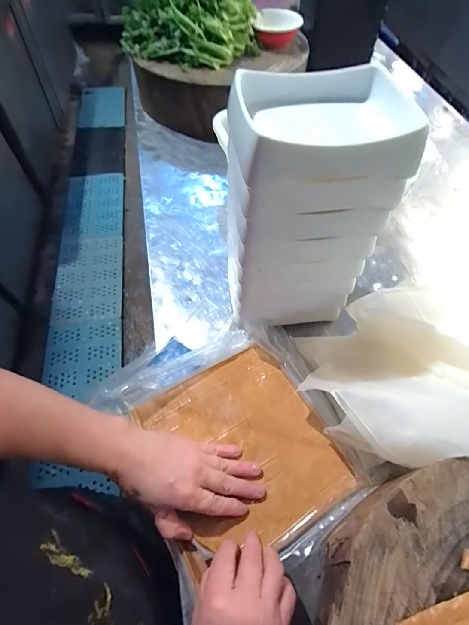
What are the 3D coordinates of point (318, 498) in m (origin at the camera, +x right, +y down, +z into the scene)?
(0.094, 0.207, 0.368)

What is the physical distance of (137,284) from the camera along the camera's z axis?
1463 millimetres

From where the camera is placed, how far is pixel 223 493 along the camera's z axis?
350 mm

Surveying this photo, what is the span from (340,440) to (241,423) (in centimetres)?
11.9

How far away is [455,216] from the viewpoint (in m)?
0.640

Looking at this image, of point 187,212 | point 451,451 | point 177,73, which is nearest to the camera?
point 451,451

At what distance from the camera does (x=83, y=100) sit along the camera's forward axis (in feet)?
6.910

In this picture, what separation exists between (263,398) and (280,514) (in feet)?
0.421

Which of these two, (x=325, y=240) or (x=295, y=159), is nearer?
(x=295, y=159)

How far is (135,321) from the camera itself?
139.7 cm

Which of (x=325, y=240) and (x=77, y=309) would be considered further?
(x=77, y=309)

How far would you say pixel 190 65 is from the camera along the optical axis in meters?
0.696

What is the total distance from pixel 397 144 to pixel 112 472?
38.1 cm

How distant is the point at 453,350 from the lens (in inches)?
13.67

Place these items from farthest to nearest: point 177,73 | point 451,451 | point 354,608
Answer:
1. point 177,73
2. point 451,451
3. point 354,608

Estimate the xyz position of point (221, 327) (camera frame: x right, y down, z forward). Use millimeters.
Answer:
(-19, 22, 490)

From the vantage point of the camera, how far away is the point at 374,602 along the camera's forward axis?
24.8 cm

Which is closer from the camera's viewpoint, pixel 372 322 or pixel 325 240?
pixel 325 240

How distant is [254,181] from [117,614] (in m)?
0.329

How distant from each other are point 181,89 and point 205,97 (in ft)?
0.174

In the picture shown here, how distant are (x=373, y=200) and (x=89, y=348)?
1.238 metres

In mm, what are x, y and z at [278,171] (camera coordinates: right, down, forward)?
(36, -115, 268)

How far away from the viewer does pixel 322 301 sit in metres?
0.439
